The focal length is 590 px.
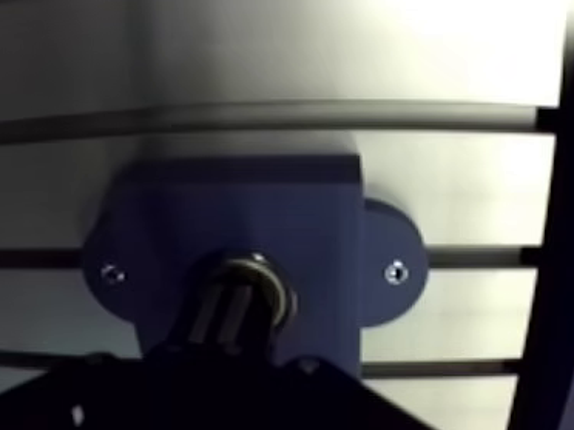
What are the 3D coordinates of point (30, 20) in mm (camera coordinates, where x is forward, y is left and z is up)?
(173, 84, 64)

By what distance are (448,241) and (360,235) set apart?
0.135 ft

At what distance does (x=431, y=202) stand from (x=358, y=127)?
3.4 centimetres

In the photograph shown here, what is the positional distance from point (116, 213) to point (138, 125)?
35mm

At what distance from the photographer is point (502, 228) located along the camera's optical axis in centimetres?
19.0

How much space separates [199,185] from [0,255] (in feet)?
0.349

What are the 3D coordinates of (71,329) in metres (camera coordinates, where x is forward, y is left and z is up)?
(0.223, 0.087, -0.044)

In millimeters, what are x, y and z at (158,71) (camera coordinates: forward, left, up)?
(177, 40, 45)

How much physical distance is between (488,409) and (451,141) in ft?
0.384

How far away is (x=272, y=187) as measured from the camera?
166 millimetres

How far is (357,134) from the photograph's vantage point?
0.182 metres

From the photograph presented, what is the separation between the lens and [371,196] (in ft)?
0.620

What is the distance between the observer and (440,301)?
0.669 feet

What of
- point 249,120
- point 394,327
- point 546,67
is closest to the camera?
point 546,67

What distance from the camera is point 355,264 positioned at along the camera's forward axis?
172 millimetres

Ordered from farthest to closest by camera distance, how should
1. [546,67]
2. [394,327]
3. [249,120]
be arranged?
[394,327]
[249,120]
[546,67]

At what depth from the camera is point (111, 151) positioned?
7.50 inches

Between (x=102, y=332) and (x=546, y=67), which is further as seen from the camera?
(x=102, y=332)

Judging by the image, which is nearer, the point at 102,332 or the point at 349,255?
the point at 349,255

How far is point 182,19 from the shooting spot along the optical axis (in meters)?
0.170

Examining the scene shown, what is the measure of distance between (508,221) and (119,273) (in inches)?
5.26

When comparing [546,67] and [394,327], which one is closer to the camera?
[546,67]

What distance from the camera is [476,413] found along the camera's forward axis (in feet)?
0.741
